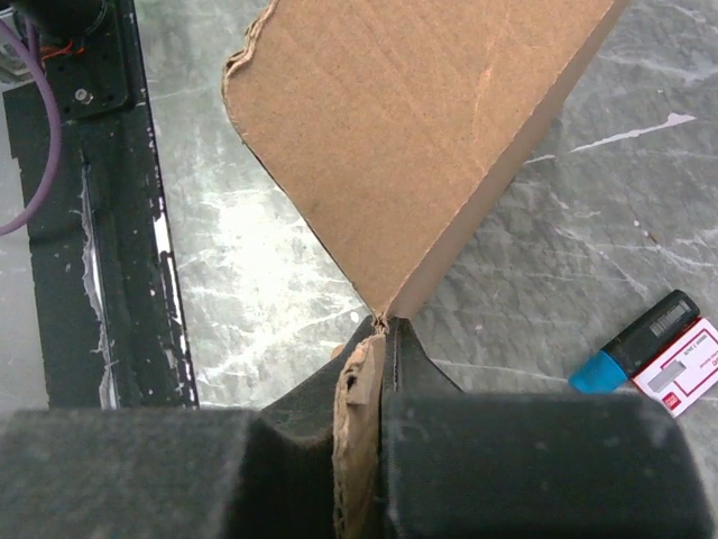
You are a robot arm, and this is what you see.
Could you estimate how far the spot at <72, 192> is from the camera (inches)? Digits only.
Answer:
17.1
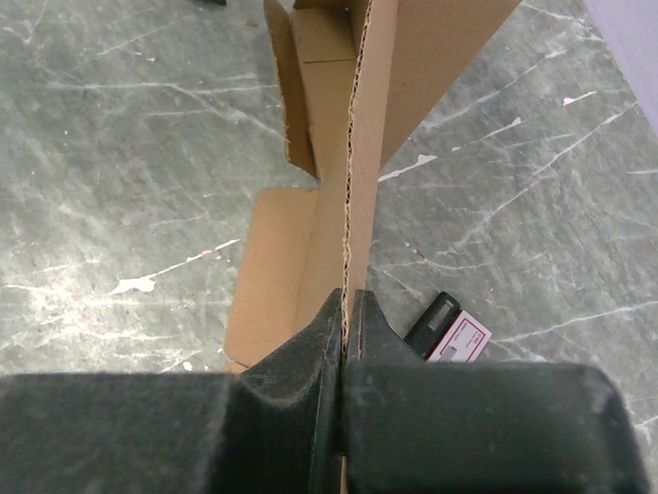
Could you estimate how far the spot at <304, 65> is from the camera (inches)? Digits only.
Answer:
17.0
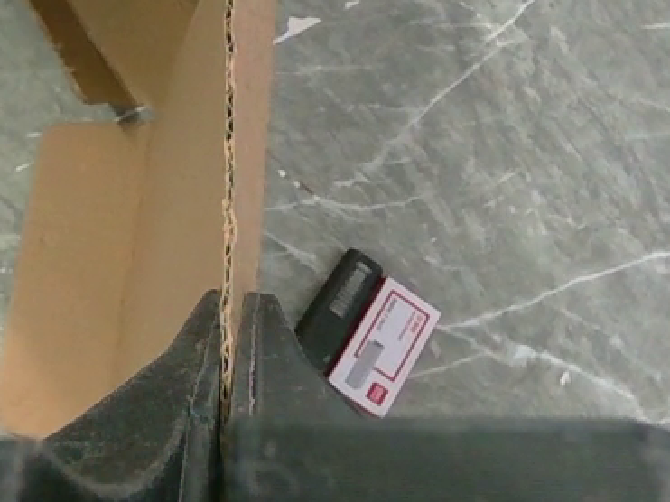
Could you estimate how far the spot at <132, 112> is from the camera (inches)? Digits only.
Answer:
16.4
